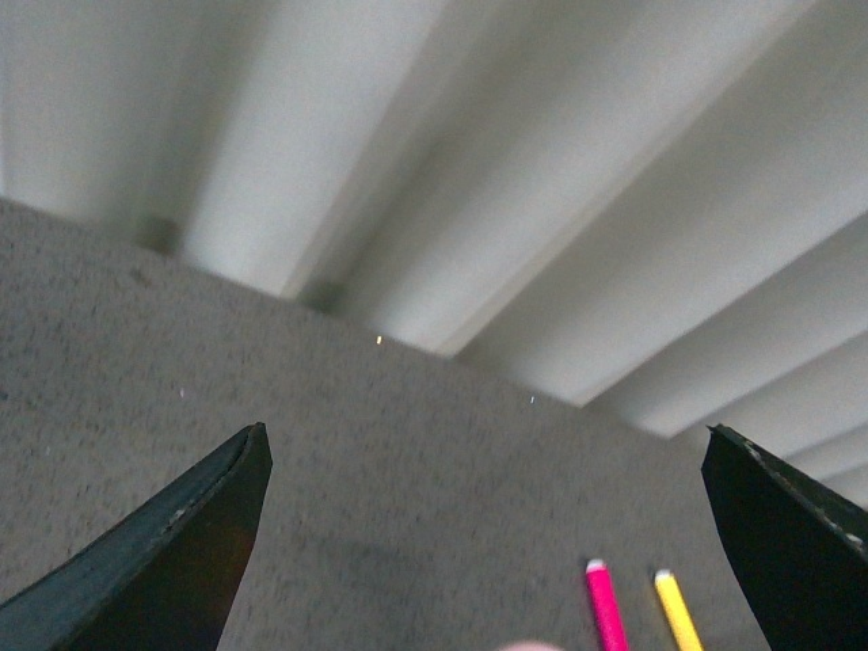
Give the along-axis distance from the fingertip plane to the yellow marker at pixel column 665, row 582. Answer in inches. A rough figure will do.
around 8 in
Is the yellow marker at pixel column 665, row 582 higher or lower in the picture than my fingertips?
lower
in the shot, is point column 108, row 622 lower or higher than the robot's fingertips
lower
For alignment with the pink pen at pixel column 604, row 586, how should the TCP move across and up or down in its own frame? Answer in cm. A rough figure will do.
right: 12 cm and down: 29 cm
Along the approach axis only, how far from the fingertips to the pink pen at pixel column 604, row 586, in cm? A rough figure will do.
around 17 cm
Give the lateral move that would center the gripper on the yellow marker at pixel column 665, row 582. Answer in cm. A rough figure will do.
right: 18 cm
